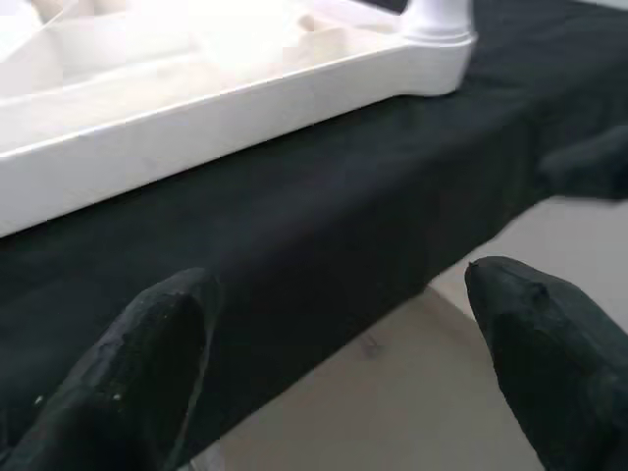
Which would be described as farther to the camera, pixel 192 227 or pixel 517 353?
pixel 192 227

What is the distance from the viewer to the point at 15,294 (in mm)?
162

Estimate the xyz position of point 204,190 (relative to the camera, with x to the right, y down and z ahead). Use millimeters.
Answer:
(-59, -21, 208)

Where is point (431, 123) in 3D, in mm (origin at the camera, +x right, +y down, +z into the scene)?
(73, -70, 260)

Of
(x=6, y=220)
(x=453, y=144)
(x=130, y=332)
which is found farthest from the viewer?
(x=453, y=144)

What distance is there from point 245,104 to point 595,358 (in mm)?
192

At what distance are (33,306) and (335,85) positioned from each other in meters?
0.191

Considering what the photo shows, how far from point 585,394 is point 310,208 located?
0.150 m

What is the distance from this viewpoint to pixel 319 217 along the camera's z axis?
0.645ft

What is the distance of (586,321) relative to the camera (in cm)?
6.6

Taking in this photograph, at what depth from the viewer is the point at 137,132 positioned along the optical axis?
0.185 m

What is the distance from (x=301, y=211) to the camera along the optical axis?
0.198 metres

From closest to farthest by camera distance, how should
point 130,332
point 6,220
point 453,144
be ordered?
point 130,332, point 6,220, point 453,144

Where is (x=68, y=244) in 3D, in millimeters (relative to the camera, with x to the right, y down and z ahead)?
(-114, 7, 181)

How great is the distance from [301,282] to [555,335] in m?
0.134

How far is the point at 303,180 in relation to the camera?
216 mm

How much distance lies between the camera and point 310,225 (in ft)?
0.634

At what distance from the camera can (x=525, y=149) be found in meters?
0.272

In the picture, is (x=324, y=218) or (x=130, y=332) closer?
(x=130, y=332)

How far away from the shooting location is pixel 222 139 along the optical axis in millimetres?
214

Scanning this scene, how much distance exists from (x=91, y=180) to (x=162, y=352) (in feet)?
0.469

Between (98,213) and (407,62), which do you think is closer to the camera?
(98,213)

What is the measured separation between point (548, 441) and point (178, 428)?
6.6cm
